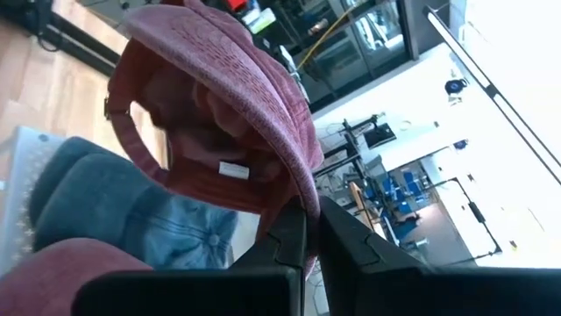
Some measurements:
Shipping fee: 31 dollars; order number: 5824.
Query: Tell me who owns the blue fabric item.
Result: I can't tell who owns it from the photo.
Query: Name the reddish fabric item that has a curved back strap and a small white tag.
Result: a maroon baseball cap
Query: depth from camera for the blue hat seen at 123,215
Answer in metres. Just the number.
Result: 0.33
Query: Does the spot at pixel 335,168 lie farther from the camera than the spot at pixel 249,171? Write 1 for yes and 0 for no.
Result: 1
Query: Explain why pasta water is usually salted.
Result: Salting the water seasons the pasta as it cooks.
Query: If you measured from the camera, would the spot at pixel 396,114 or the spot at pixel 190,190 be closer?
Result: spot at pixel 190,190
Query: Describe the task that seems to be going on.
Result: A gripper seems to be picking up or putting down a cap.
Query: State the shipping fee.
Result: The shipping fee is 31 dollars.
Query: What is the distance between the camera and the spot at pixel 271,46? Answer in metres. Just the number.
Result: 2.96
